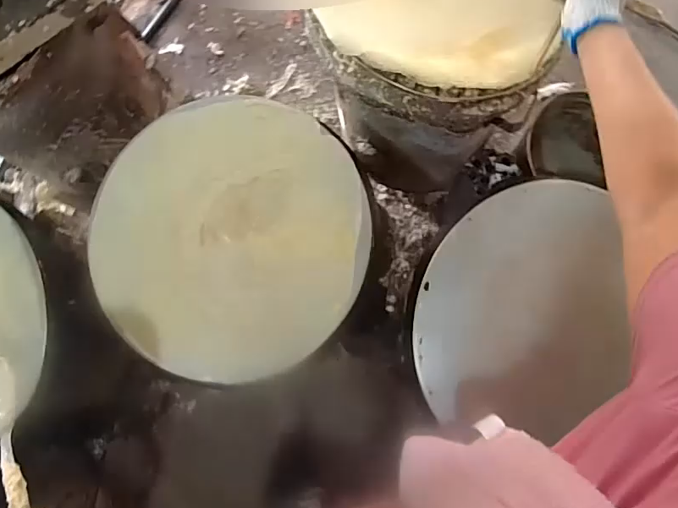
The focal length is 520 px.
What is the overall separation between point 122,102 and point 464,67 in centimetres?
66.7

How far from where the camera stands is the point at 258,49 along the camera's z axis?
151.7cm

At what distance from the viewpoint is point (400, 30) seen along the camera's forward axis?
1.917 feet

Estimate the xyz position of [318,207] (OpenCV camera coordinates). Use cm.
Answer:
(-2.7, -6.0, 66.6)

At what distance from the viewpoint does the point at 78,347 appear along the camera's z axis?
2.814ft

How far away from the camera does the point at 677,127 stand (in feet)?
1.139

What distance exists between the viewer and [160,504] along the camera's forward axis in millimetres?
1382

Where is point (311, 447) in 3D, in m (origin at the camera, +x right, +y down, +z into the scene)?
(-0.068, 0.514, 1.313)

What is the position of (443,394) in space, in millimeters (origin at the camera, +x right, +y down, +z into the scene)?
(129, 176, 623)

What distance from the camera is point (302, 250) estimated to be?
657 mm

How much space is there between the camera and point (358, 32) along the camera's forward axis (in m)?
0.609

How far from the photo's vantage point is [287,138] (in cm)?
67.4

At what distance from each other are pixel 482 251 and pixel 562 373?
187mm

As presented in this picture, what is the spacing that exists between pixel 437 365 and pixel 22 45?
2.422ft

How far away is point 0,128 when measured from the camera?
2.325 ft
